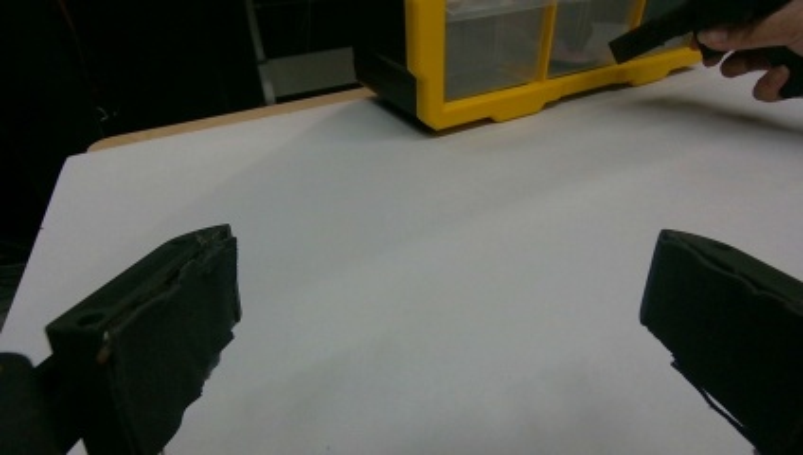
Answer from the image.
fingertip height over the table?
~8.0cm
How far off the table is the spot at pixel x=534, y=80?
~2.8cm
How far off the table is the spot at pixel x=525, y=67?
~4.1cm
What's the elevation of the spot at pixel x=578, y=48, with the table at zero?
~4.9cm
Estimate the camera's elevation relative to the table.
~14.7cm
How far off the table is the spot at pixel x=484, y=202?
~0.0cm
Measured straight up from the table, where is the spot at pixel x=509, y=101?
~1.8cm
